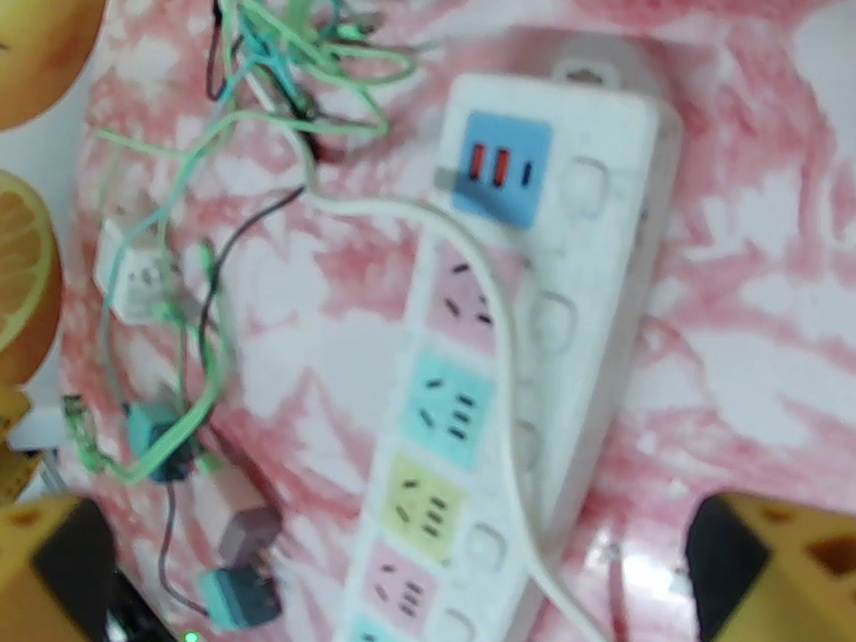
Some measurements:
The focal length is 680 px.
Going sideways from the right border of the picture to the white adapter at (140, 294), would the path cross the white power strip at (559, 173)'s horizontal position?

yes

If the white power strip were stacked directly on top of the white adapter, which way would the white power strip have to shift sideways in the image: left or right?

left

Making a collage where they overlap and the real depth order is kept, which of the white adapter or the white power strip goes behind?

the white adapter

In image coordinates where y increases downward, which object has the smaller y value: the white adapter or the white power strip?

the white power strip

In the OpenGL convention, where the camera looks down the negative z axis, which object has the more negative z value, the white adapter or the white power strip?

the white adapter

